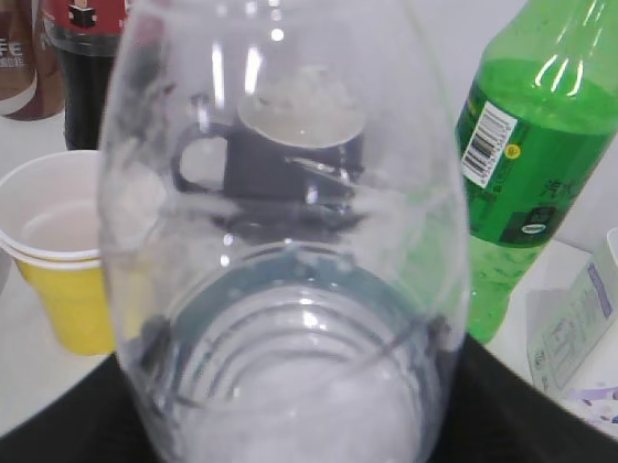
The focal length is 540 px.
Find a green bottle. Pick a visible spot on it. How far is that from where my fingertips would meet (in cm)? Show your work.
Where the fingertips would meet: at (299, 358), depth ≈ 12.1 cm
Green bottle: at (535, 143), depth ≈ 20.7 cm
Ahead = object depth − fingertip depth = 20.7 − 12.1 = 8.6 cm
Right of the fingertips ≈ 8.9 cm
Down from the fingertips ≈ -6.4 cm
Straight-line distance = √(ahead² + right² + down²) = √(8.6² + 8.9² + (-6.4)²) = 13.9 cm
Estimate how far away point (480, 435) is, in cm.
8.5
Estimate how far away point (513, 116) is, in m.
0.207
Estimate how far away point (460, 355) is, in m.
0.099
